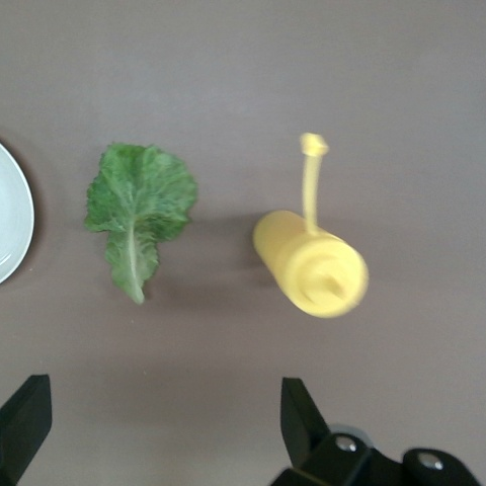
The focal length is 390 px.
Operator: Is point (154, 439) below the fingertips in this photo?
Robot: yes
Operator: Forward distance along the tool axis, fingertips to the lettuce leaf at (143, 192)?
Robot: 11.0in
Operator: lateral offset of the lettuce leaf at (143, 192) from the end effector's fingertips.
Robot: left by 1.8in
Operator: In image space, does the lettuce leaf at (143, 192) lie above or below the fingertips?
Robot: above
